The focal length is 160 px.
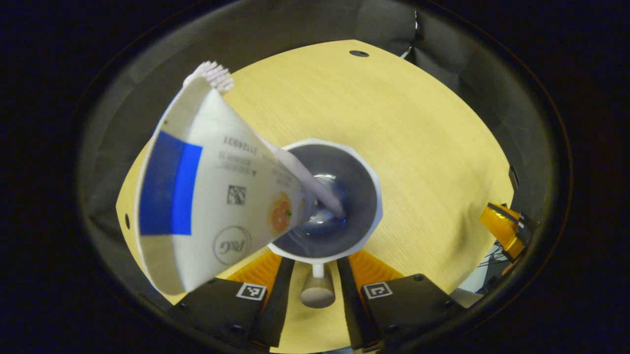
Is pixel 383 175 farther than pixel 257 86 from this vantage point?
No

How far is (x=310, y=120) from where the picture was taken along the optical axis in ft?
0.652

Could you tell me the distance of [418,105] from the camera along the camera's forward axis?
18.9 cm

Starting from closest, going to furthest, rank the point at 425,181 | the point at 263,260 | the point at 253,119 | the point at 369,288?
the point at 369,288 < the point at 263,260 < the point at 425,181 < the point at 253,119

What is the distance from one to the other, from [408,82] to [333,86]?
0.151 metres

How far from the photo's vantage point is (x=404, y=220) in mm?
165

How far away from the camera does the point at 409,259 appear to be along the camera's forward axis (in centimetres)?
15.5

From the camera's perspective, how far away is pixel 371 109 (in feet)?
0.643

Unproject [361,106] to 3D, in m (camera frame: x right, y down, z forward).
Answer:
(0.068, -0.119, 0.198)

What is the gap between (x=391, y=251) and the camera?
0.160 m

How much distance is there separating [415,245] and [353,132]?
0.621 feet

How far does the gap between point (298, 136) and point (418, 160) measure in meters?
0.166

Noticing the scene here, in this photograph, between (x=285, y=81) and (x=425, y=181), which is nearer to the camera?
(x=425, y=181)

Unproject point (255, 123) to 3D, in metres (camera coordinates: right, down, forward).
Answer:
(-0.088, -0.092, 0.205)

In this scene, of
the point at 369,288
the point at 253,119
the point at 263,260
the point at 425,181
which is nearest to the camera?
the point at 369,288

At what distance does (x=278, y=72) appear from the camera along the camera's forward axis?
0.225m

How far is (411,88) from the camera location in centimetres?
19.7

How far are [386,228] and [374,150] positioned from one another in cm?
11.2

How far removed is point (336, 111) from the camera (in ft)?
0.652

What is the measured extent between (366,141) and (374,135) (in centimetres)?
1.6

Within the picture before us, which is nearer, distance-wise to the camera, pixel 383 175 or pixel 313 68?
pixel 383 175

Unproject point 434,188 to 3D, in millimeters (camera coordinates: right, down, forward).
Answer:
(165, 15, 168)

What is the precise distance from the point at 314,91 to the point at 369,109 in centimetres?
9.2
